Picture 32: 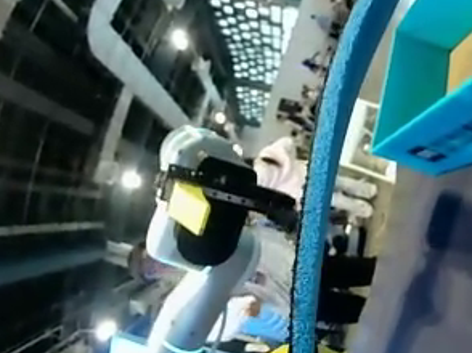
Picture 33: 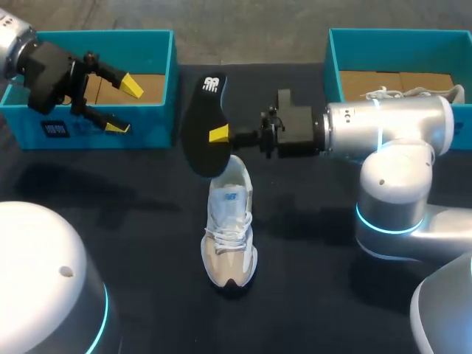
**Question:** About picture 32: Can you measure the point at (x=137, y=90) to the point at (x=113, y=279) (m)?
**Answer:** 3.96

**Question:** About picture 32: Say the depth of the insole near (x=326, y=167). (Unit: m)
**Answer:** 0.08

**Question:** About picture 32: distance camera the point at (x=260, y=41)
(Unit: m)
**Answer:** 7.50

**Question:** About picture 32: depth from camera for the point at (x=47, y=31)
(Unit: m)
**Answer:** 4.19

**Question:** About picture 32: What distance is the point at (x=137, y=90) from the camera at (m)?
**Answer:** 6.52

